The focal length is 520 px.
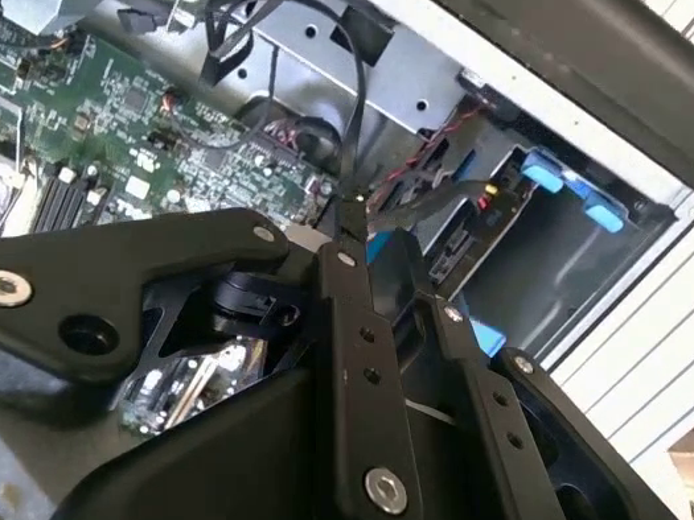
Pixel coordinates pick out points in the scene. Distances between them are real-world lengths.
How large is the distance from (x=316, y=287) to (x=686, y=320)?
1.356ft

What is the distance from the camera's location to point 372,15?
0.710 ft

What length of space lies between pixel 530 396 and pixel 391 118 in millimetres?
172

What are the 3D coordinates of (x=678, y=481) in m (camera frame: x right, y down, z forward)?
(0.366, 0.245, 0.566)

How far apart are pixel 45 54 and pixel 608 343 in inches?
17.78

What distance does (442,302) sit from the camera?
12.7cm

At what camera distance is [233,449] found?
0.07m

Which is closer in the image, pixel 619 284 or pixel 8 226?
pixel 619 284

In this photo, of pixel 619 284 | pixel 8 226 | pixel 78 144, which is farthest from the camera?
pixel 8 226

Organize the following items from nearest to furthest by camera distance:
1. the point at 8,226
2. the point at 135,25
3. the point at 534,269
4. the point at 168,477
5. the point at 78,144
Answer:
1. the point at 168,477
2. the point at 534,269
3. the point at 135,25
4. the point at 78,144
5. the point at 8,226

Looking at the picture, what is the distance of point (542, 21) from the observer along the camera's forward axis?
6.56 inches

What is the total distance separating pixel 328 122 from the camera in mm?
328

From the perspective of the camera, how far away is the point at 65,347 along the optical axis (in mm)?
64

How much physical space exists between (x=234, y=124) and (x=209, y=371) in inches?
7.38

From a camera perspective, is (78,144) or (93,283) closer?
(93,283)

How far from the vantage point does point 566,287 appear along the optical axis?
0.805 ft

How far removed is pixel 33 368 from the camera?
0.202 ft

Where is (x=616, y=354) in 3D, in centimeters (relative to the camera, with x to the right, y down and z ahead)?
(22.3, 7.8, 42.7)

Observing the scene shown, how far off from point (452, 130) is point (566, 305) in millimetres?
101

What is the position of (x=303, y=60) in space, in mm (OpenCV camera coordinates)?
(-20, -92, 239)

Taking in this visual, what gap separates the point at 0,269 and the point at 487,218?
171 mm

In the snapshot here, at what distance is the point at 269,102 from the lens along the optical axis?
0.33 meters
